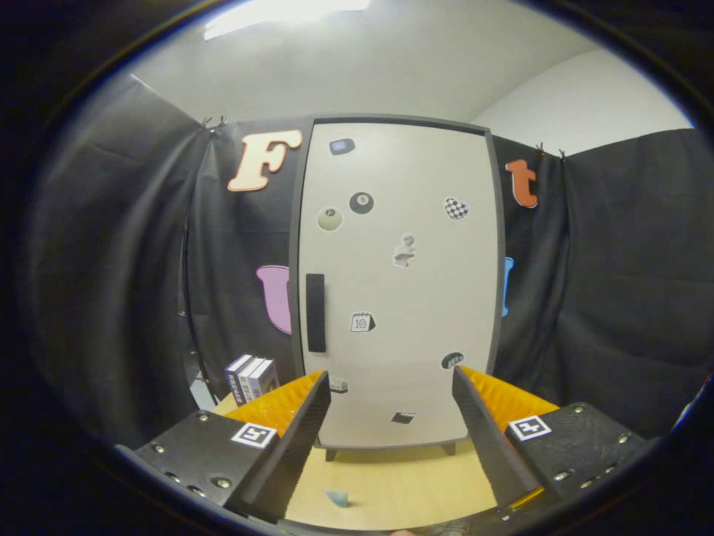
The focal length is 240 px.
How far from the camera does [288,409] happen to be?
94mm

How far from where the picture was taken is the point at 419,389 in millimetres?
358

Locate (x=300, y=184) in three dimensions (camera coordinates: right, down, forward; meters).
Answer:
(-0.094, -0.153, 0.363)

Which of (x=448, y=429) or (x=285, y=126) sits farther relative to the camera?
(x=285, y=126)

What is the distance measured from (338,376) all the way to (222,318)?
0.686m

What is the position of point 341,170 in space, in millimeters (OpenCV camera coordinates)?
(-30, -177, 361)

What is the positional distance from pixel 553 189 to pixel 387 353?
1.130 metres

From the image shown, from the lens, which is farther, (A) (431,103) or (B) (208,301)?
(A) (431,103)

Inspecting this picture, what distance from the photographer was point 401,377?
1.174 ft

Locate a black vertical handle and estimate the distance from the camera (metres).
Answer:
(315, 313), 0.349 metres

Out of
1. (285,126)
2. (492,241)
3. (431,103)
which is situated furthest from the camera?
(431,103)

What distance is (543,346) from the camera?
0.825 metres

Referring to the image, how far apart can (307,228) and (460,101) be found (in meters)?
2.273

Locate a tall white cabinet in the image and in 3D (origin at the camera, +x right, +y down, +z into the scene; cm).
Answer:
[396,283], at (5.9, 2.6, 35.8)

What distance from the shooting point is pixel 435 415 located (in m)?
0.358

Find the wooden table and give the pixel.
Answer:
(400, 484)

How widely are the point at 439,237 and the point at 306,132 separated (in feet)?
1.036

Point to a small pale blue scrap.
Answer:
[338, 498]

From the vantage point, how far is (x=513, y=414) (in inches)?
2.77

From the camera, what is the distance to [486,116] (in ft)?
5.062

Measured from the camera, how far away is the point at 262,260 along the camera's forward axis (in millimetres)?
827
